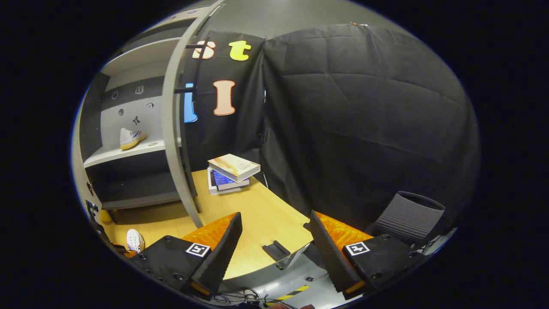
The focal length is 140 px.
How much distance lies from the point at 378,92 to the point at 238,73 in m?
0.92

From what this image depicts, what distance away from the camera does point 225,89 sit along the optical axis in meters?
0.80

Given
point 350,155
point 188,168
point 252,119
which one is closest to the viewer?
point 188,168

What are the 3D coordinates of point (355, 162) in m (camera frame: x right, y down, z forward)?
(0.427, 0.026, 0.632)

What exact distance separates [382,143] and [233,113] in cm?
95.7

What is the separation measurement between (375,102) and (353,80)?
6.68 inches

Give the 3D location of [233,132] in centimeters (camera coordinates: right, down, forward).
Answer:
(-30.9, -21.1, 95.9)

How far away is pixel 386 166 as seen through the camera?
0.52m

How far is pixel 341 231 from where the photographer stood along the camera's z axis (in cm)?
9.2

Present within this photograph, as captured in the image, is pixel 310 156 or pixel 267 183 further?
pixel 267 183

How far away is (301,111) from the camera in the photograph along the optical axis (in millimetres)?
753

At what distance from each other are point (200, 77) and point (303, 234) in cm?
111.7

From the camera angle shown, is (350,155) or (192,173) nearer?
(350,155)

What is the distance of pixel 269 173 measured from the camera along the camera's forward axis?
41.54 inches

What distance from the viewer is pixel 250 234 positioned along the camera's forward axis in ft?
1.43

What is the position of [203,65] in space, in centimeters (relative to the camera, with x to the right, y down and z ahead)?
(-46.9, -68.6, 60.4)

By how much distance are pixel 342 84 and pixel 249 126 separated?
0.72m

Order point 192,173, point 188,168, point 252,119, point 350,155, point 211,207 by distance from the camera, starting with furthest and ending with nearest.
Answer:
point 252,119 → point 192,173 → point 350,155 → point 211,207 → point 188,168

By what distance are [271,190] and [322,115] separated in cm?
78.2

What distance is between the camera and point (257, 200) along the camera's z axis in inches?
24.97

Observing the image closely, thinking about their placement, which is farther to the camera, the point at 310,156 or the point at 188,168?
the point at 310,156

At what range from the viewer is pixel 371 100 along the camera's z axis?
0.49 metres

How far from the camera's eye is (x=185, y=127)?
27.29 inches
